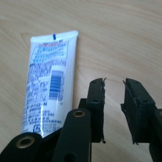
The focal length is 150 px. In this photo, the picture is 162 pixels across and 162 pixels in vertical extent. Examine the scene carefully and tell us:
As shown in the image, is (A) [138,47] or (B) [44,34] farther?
(B) [44,34]

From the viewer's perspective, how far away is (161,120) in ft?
0.198

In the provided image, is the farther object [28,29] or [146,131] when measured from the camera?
[28,29]

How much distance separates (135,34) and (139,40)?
10 millimetres

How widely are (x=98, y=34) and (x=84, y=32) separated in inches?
0.75

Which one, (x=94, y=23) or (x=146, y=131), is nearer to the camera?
(x=146, y=131)

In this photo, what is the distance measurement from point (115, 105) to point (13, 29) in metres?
0.179

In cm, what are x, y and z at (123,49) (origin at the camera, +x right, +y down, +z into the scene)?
(5.2, -3.8, 17.3)

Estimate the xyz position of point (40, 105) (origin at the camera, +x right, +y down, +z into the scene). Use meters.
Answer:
(-0.034, 0.021, 0.132)

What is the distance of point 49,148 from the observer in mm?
64

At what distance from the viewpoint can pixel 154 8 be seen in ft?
0.617

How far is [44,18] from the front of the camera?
0.719ft

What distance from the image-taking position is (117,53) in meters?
0.173

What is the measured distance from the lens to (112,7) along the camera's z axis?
7.99 inches

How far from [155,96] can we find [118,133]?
54 mm

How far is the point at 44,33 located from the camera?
208 millimetres

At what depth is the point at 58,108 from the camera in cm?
13.2
